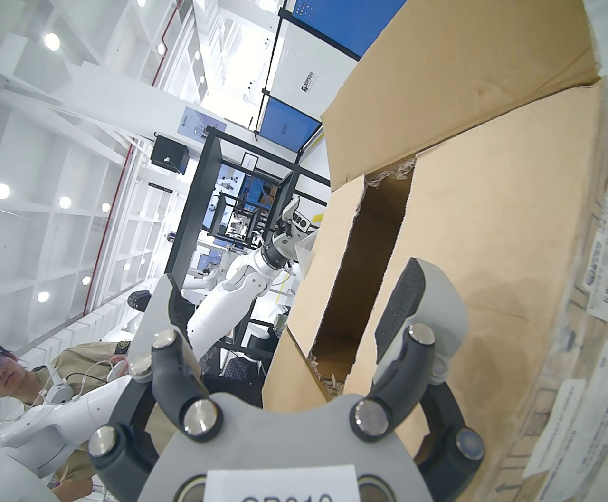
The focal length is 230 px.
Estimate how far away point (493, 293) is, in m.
0.114
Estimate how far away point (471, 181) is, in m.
0.142
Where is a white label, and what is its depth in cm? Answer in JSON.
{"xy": [280, 485], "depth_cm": 5.0}
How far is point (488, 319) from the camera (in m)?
0.113
